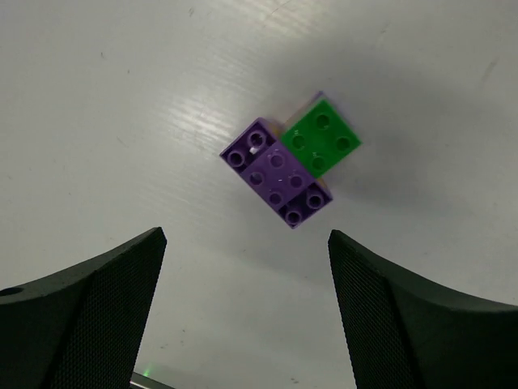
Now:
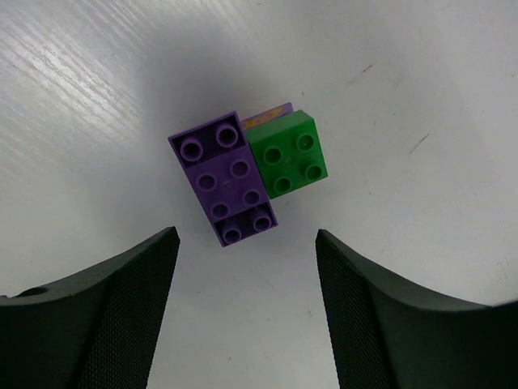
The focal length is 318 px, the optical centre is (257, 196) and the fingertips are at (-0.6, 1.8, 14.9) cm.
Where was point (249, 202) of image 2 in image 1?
[295, 186]
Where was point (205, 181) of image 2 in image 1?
[255, 179]
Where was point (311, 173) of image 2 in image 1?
[340, 145]
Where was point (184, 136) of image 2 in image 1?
[228, 150]
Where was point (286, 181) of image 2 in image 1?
[319, 159]
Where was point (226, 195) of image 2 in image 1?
[275, 185]
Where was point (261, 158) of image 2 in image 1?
[291, 147]
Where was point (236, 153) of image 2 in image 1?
[270, 149]
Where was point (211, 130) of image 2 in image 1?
[245, 138]
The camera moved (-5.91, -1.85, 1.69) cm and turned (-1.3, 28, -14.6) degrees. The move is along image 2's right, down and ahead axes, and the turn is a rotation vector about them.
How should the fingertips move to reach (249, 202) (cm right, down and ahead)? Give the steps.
In image 1: (295, 186)
Lens distortion: small
With the camera's turn undone = (295, 186) rotated by (1.3, -28, 14.6) degrees = (138, 167)
Disparity in x = 138 - 249 = -111 px
Pixels from centre = 138 - 257 = -119 px
Depth = (focal length * move right - pixels from centre * move ahead) / disparity = (318 * (-5.91) - (-119) * 1.69) / (-111) = (-1879.38 - (-201.11)) / (-111) = -1678.27 / (-111) = 15.1 cm
Right of the camera = (x - centre x) * depth / focal length = (249 - 257) * 15.1 / 318 = -0.4 cm
Down from the camera = (y - centre y) * depth / focal length = (202 - 196) * 15.1 / 318 = 0.3 cm
Offset = (right, down, depth) - fingertips = (-0.4, 0.3, 15.1) - (-0.6, 1.8, 14.9) = (0.2, -1.5, 0.2) cm
Between the fingers? maybe
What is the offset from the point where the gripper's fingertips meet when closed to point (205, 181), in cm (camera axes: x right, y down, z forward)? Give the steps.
In image 1: (255, 179)
Lens distortion: small
With the camera's turn undone = (255, 179) rotated by (1.3, -28, 14.6) degrees = (94, 147)
Disparity in x = 94 - 205 = -111 px
Pixels from centre = 94 - 257 = -163 px
Depth = (focal length * move right - pixels from centre * move ahead) / disparity = (318 * (-5.91) - (-163) * 1.69) / (-111) = (-1879.38 - (-275.47)) / (-111) = -1603.91 / (-111) = 14.4 cm
Right of the camera = (x - centre x) * depth / focal length = (205 - 257) * 14.4 / 318 = -2.4 cm
Down from the camera = (y - centre y) * depth / focal length = (181 - 196) * 14.4 / 318 = -0.7 cm
Offset = (right, down, depth) - fingertips = (-2.4, -0.7, 14.4) - (-0.6, 1.8, 14.9) = (-1.8, -2.5, -0.5) cm
Between the fingers? no
